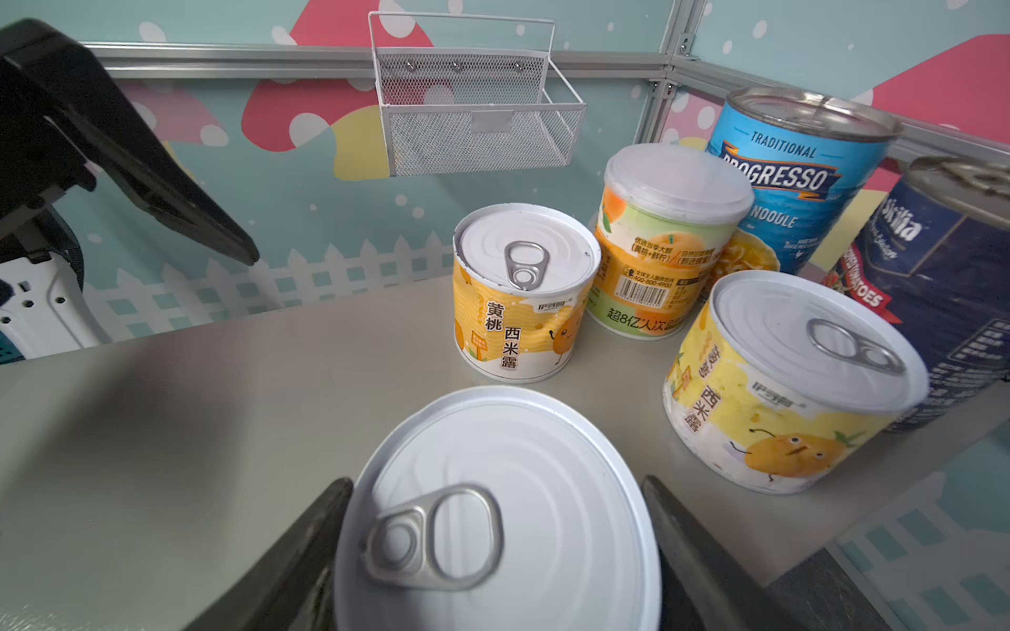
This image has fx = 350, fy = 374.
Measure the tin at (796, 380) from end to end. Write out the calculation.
Real span: about 9.1 cm
Endpoints: (737, 483), (844, 299)
Span in the image = sqrt((844 - 737)^2 + (483 - 299)^2) = 213 px
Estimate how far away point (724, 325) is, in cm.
14.8
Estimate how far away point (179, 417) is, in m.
0.17
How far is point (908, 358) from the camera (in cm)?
13.7
